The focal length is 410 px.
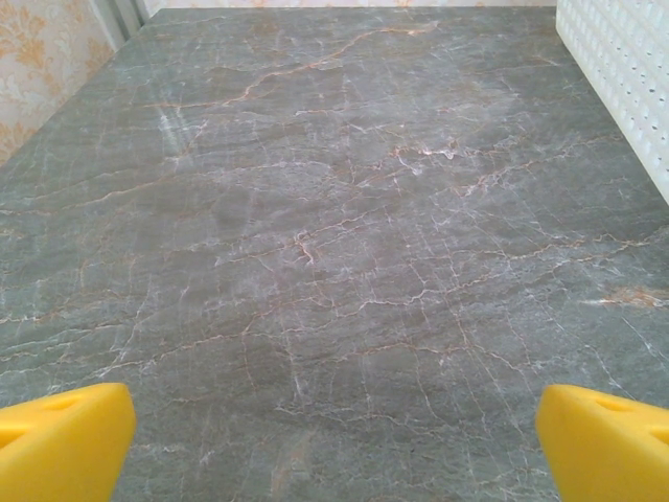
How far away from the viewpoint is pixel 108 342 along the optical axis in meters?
0.187

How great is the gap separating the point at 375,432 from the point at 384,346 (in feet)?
0.116

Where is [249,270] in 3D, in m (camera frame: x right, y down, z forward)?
(-0.040, 0.009, 0.207)

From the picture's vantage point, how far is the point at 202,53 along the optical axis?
0.360 metres

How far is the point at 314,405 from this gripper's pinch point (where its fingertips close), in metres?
0.074

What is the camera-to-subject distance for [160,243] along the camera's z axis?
0.733 ft

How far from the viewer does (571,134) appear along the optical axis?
0.253m

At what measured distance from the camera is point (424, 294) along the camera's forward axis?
190mm

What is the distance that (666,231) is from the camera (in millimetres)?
202

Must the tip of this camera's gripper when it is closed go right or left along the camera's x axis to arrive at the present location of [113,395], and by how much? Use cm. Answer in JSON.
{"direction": "left", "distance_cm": 4.8}

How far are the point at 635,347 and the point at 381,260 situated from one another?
0.112m

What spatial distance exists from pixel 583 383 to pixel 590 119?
0.182 metres

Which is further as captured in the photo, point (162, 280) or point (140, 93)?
point (140, 93)

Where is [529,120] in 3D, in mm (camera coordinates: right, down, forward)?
(129, -85, 264)

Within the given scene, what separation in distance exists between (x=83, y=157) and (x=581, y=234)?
308 mm

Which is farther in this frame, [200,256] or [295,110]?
[295,110]

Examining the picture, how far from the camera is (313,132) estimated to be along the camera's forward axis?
0.899 feet

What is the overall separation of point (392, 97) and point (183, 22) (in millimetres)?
250

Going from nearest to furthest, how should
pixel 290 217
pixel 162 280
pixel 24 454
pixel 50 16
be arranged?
pixel 24 454, pixel 162 280, pixel 290 217, pixel 50 16

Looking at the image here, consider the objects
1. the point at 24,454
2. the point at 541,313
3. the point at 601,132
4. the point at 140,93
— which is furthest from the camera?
the point at 140,93

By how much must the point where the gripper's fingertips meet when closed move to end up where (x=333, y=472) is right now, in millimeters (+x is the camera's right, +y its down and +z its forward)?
(0, 45, 54)

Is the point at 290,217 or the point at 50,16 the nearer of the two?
the point at 290,217

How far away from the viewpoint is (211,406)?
166 millimetres

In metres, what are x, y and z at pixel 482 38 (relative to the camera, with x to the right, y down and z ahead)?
(0.127, -0.177, 0.337)

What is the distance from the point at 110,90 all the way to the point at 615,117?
37.0 centimetres

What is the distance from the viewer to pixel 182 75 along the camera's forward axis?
13.26 inches

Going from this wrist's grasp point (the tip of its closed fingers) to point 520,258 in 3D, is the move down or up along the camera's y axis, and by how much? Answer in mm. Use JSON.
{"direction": "up", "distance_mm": 31}
